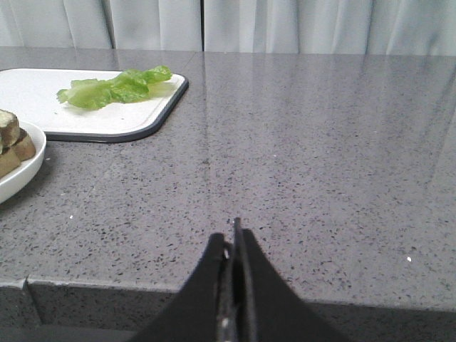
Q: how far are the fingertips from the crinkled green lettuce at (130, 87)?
I estimate 37.7 centimetres.
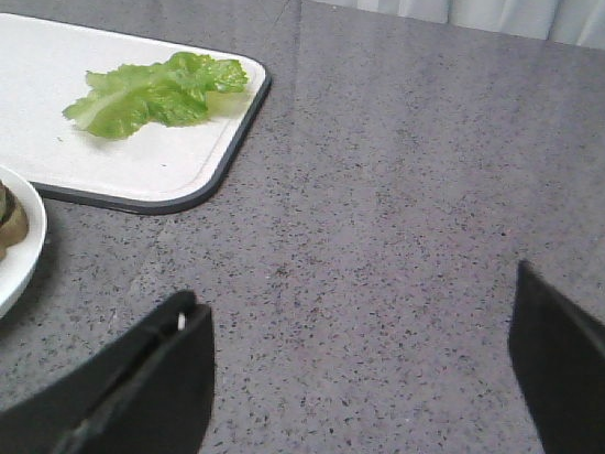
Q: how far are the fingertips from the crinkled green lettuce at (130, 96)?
I estimate 38.0 centimetres.
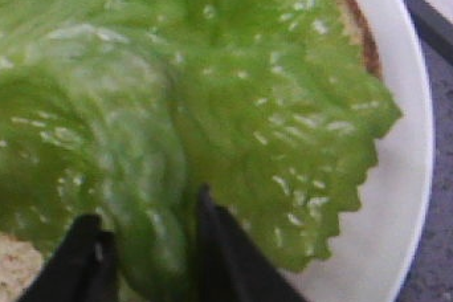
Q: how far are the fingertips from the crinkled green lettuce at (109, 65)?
I estimate 3.7 centimetres.
